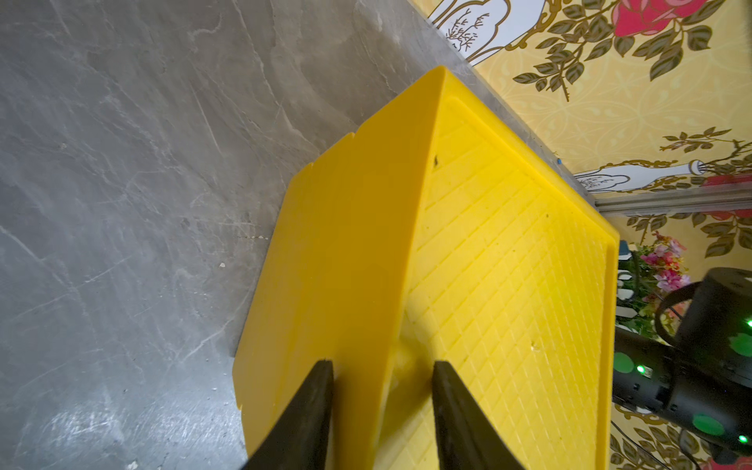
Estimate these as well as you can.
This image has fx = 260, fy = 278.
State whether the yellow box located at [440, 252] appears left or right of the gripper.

Right

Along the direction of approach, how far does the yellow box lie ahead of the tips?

2.5 cm

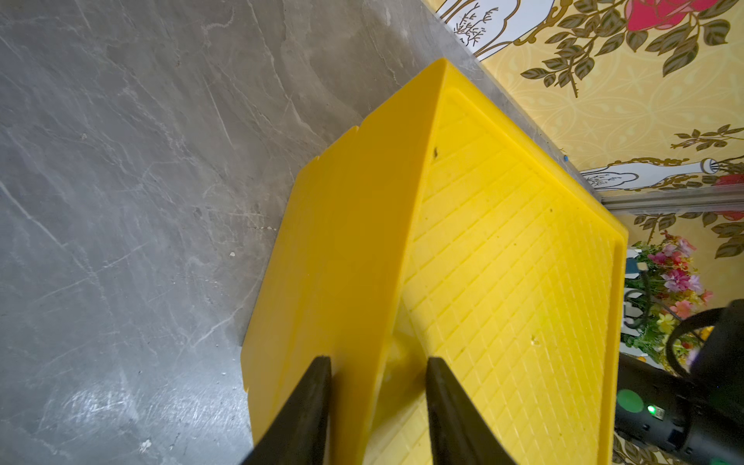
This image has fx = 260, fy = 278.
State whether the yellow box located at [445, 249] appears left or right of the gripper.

Right

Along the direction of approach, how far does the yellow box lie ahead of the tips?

2.8 cm

